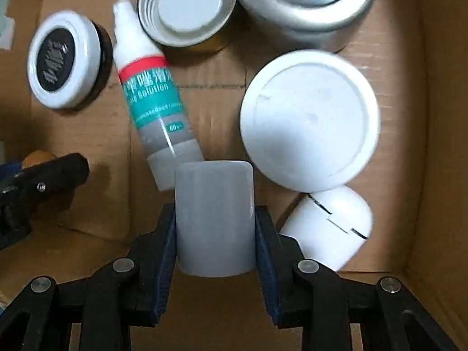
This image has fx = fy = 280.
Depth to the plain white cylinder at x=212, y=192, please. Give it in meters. That's 0.099 meters.
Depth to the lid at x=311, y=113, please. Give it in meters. That's 0.113 meters.
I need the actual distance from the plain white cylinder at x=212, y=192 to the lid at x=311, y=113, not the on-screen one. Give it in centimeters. Roughly 5.4 centimeters.
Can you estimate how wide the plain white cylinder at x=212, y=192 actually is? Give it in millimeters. It's about 30 millimeters across.
